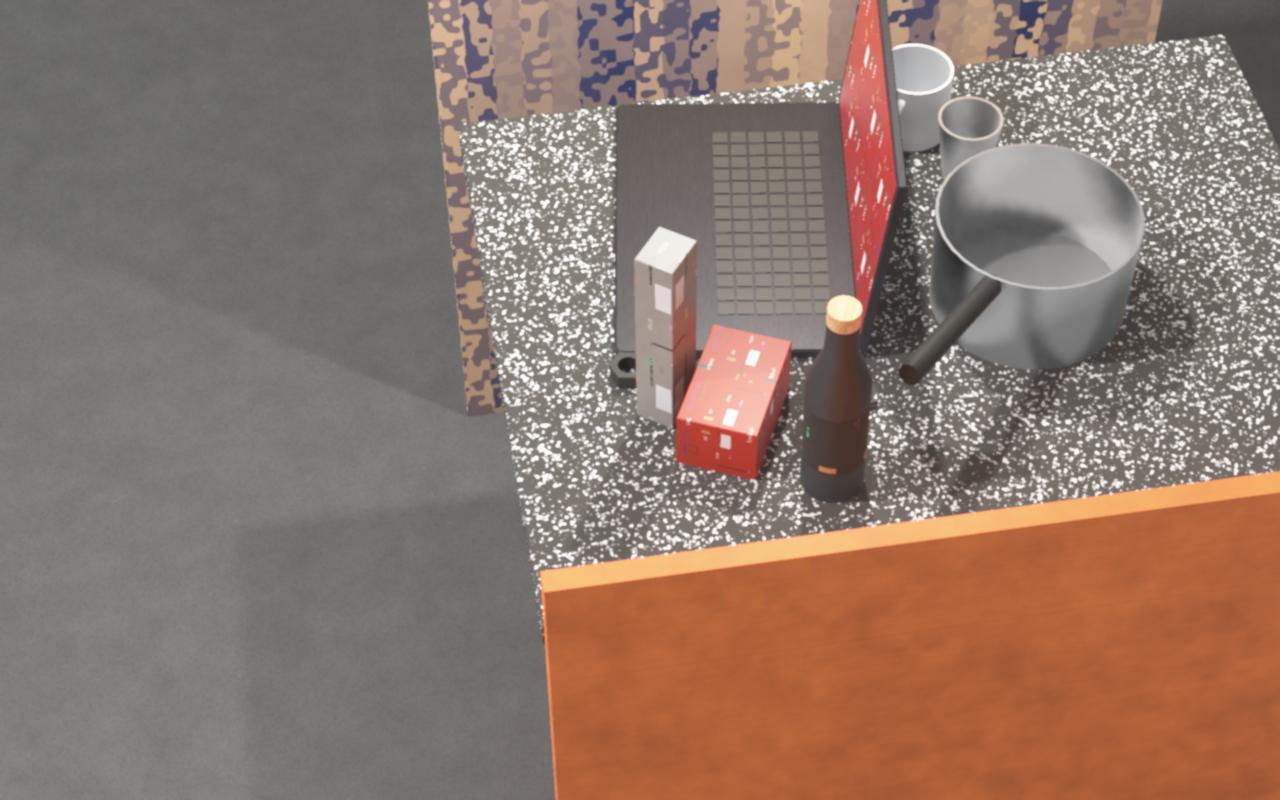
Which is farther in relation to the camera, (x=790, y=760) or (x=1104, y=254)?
(x=1104, y=254)

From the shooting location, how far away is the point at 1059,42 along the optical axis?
2944 millimetres

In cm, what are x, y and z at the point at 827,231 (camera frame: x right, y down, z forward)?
(19.0, -17.1, 248.6)

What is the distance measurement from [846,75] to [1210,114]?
15.61 inches

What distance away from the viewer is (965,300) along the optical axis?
89.34 inches

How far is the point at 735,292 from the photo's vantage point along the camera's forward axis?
7.976ft

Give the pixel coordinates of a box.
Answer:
[665, 324]

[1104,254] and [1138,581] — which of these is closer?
[1138,581]

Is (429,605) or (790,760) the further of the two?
(429,605)

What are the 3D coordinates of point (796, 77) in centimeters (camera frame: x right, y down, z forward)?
(18.6, -38.4, 291.8)

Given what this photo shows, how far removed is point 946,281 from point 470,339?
0.956 metres

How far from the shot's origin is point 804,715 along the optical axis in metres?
2.046

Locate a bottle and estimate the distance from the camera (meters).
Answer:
[836, 409], 2.170 meters

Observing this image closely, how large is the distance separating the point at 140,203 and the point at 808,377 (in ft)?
5.420

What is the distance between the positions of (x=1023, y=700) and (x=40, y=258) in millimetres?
1886

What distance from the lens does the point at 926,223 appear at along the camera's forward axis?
98.79 inches

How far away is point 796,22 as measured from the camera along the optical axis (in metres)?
2.854

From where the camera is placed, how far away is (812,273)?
244.7 centimetres

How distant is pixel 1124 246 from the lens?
2414 mm
